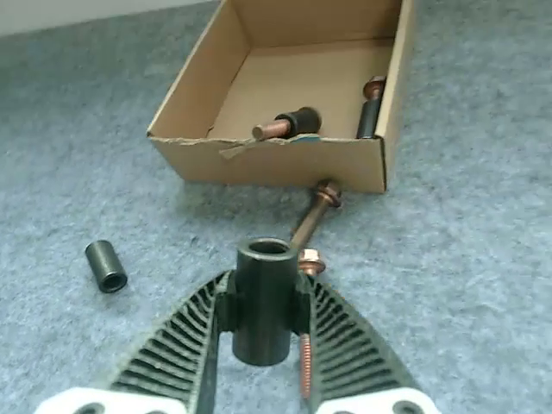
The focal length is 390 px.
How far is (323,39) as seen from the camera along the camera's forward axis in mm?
330

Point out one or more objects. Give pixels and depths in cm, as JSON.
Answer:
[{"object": "sleeve", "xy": [263, 302], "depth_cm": 11.1}]

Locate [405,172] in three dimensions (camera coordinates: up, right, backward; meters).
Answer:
(0.021, 0.075, -0.242)

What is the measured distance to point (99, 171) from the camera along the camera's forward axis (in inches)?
12.95

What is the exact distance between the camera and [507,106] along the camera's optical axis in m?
0.248

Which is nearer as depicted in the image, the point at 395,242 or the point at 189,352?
the point at 189,352

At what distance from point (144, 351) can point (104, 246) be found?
19.6 centimetres

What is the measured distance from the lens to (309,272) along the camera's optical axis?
0.691 feet

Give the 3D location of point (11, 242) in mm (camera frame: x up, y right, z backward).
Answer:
(-28, -218, -310)

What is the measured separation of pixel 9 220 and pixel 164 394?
325 millimetres

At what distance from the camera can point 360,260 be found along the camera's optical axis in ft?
0.718

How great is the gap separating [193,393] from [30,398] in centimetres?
21.3

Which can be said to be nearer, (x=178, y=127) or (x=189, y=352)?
(x=189, y=352)

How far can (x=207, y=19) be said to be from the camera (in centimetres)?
42.2

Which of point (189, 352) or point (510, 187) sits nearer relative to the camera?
point (189, 352)

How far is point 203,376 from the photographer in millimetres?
84

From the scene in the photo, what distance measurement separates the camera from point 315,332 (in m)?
0.096

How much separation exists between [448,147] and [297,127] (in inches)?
3.77
